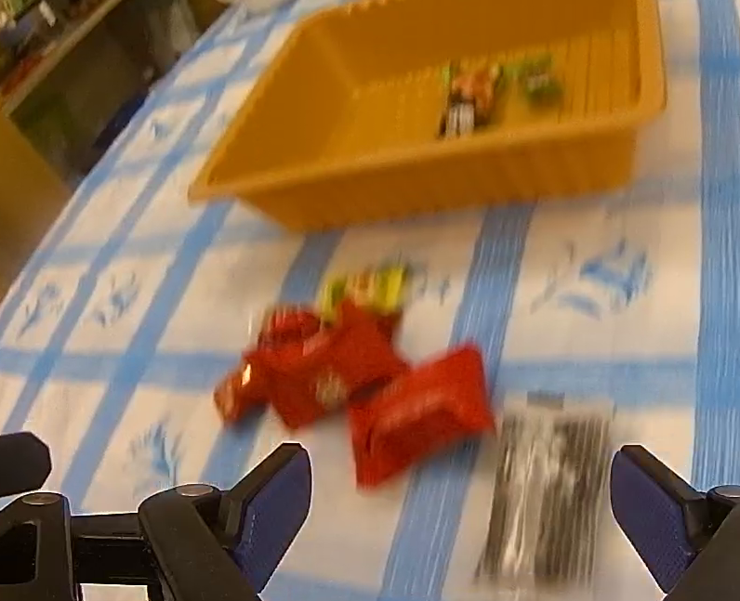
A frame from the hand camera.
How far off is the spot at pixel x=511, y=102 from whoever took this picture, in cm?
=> 43.0
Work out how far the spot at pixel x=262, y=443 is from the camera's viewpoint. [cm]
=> 34.8
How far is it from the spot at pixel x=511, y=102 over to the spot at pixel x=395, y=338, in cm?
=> 18.4
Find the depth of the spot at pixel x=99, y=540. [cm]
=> 8.6
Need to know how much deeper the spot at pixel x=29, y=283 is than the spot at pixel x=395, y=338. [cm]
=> 26.6
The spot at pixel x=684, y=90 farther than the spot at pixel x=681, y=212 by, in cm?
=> 5.5
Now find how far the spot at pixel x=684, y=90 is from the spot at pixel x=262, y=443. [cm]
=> 31.2
